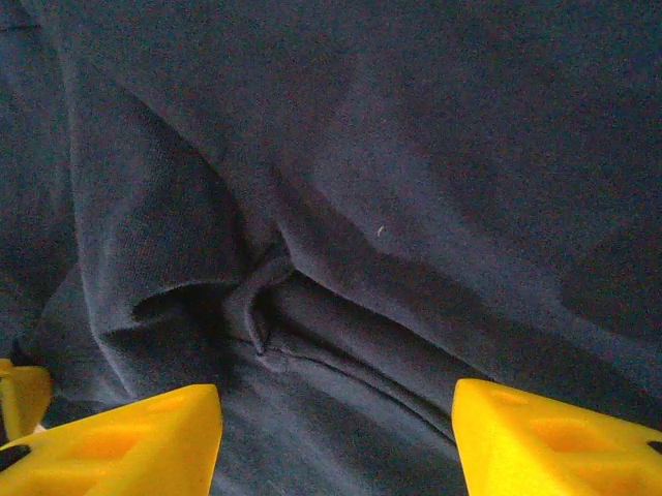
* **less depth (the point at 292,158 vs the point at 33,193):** the point at 292,158
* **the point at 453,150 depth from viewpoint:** 0.11 m
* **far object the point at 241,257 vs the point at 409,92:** the point at 241,257
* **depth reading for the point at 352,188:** 0.12 m
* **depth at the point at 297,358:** 0.13 m
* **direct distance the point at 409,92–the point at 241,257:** 0.07 m
